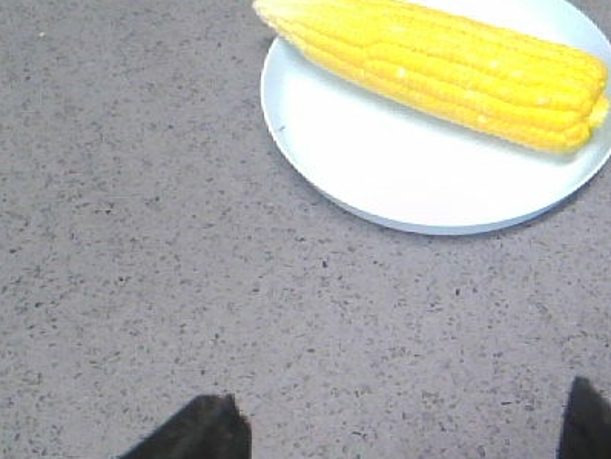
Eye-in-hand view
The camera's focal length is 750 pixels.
[request] Estimate depth: the plate. Use cm. Roughly is fine.
[reply] 37 cm
[request] Estimate depth: the corn cob. Use cm. Roughly is fine.
[reply] 35 cm
[request] I'm curious how wide the corn cob is. Use cm. Roughly is fine.
[reply] 5 cm
[request] Work out how long the corn cob is. Use cm. Roughly is fine.
[reply] 18 cm
